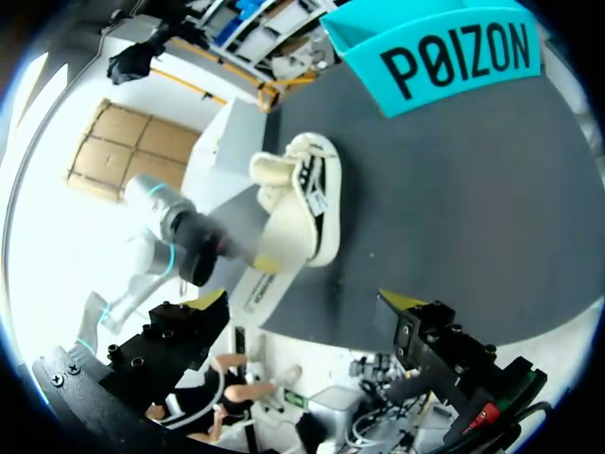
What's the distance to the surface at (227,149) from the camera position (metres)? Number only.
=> 0.483
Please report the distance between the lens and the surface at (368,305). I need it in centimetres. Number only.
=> 26.5
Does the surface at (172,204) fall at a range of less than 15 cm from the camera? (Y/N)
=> N
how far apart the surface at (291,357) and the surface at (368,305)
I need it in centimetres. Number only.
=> 124.8
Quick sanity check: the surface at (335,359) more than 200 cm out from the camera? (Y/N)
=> N
